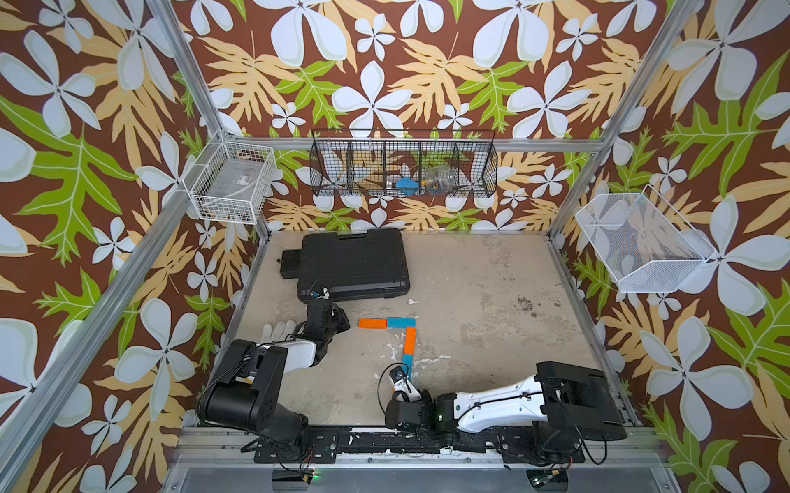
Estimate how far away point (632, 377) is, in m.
0.864
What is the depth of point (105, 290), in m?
0.562
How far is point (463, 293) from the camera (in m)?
1.052
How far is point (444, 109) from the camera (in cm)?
88.5
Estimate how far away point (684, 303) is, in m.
0.696
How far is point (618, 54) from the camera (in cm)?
78.3
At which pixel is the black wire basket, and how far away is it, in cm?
(367, 162), 98.0 cm
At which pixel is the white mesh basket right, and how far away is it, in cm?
(645, 247), 80.9 cm
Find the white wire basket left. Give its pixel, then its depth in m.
(226, 182), 0.875 m
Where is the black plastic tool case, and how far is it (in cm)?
(328, 268), 101.9 cm
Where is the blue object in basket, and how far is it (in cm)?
(405, 185), 96.0 cm
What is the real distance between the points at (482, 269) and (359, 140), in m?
0.624
